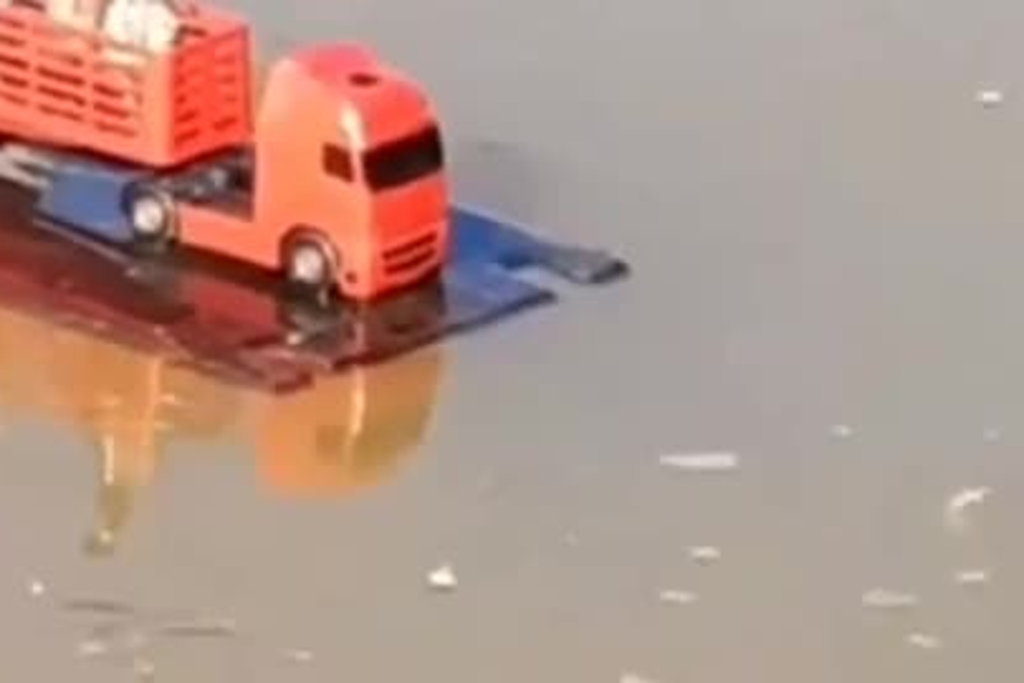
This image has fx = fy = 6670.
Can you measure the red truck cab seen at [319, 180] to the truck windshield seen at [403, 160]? About 5 centimeters.
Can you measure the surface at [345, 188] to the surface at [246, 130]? About 13 centimeters.
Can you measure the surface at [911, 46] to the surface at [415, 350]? About 56 centimeters.
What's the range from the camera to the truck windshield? About 355 centimeters.
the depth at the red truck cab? About 353 centimeters.
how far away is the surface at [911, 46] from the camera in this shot About 395 centimeters.
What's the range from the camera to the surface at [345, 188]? About 353 centimeters.
